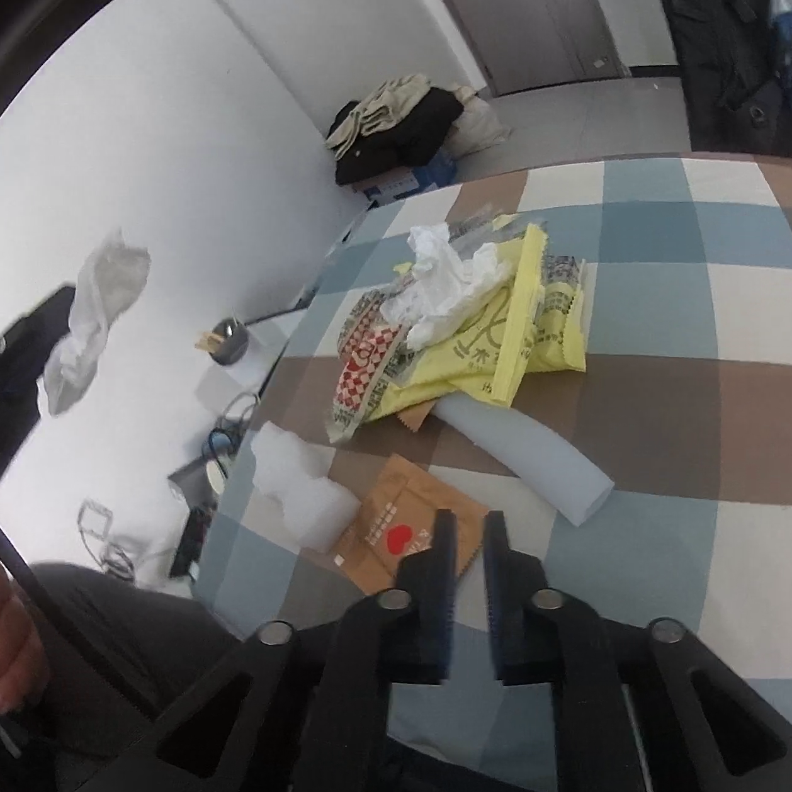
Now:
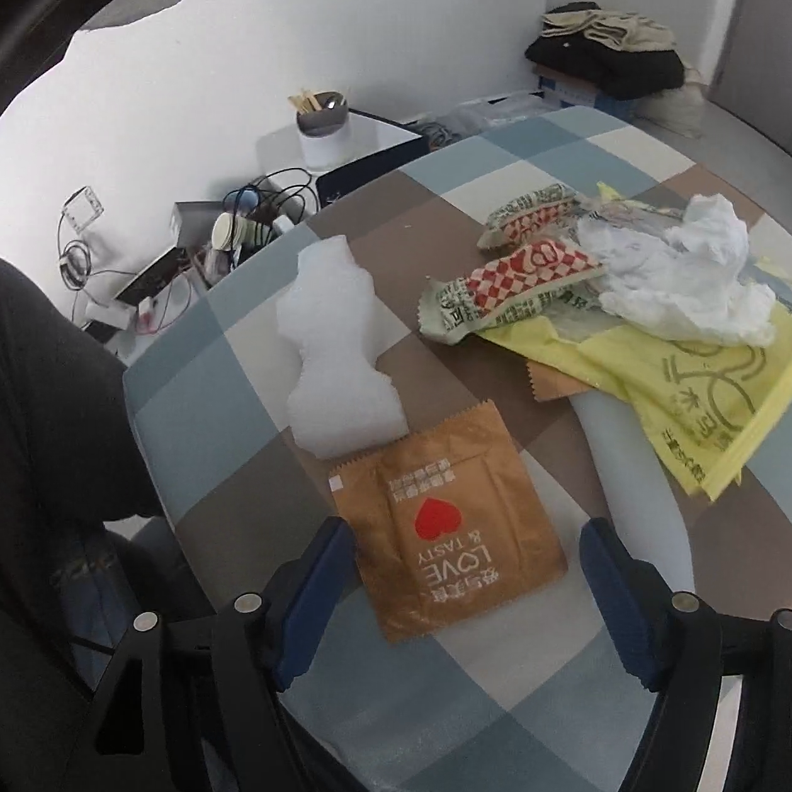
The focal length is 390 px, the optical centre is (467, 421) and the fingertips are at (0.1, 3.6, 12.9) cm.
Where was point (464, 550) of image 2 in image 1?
[421, 545]
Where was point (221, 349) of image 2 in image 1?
[243, 533]
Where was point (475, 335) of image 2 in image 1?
[365, 423]
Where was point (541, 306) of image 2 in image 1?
[389, 377]
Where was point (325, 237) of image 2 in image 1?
[259, 428]
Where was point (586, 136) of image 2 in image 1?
[382, 235]
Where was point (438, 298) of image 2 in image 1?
[331, 418]
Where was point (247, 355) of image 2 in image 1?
[257, 524]
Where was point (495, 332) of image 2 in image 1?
[375, 411]
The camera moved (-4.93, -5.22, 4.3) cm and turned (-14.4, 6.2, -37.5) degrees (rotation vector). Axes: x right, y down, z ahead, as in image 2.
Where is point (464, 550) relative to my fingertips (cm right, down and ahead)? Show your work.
Same point in image 1: (421, 545)
Lens distortion: small
With the camera's turn undone = (421, 545) rotated by (14.4, -6.2, 37.5) degrees = (347, 386)
Shift in y = 386 - 550 = -164 px
Pixels from centre = 386 - 421 = -35 px
Depth = (focal length * move down - pixels from centre * move ahead) / shift = (390 * (-5.22) - (-35) * 4.3) / (-164) = (-2035.8 - (-150.5)) / (-164) = -1885.3 / (-164) = 11.5 cm
Right of the camera = (x - centre x) * depth / focal length = (464 - 467) * 11.5 / 390 = -0.1 cm
Down from the camera = (y - centre y) * depth / focal length = (550 - 421) * 11.5 / 390 = 3.8 cm
From the fingertips = (right, down, depth) - fingertips = (-0.1, 3.8, 11.5) - (0.1, 3.6, 12.9) = (-0.2, 0.2, -1.4) cm
Would closing now pinch that exact spot? yes
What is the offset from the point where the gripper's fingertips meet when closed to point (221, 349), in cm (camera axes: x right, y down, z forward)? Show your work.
Same point in image 1: (243, 533)
Lens distortion: large, but it has little effect on this depth
With the camera's turn undone = (243, 533) rotated by (14.4, -6.2, 37.5) degrees = (191, 258)
Shift in y = 258 - 349 = -91 px
Pixels from centre = 258 - 421 = -163 px
Depth = (focal length * move down - pixels from centre * move ahead) / shift = (390 * (-5.22) - (-163) * 4.3) / (-91) = (-2035.8 - (-700.9)) / (-91) = -1334.9 / (-91) = 14.7 cm
Right of the camera: about -11.0 cm
Down from the camera: about -3.2 cm
From the fingertips = (right, down, depth) - fingertips = (-11.0, -3.2, 14.7) - (0.1, 3.6, 12.9) = (-11.1, -6.8, 1.8) cm
Would closing now pinch that exact spot? no
